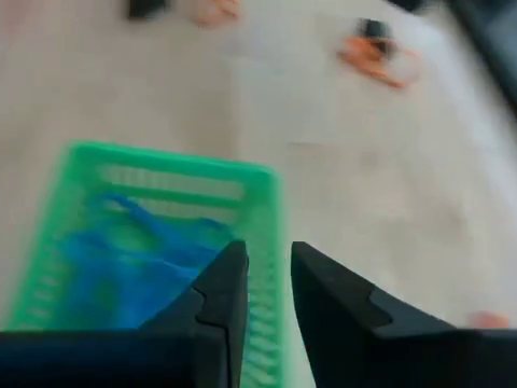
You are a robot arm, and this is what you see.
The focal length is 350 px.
### Give the lateral move that would center the gripper on the green basket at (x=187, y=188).
Around 3.7 cm left.

### how far ahead along the gripper direction is the green basket
Approx. 9.5 cm.

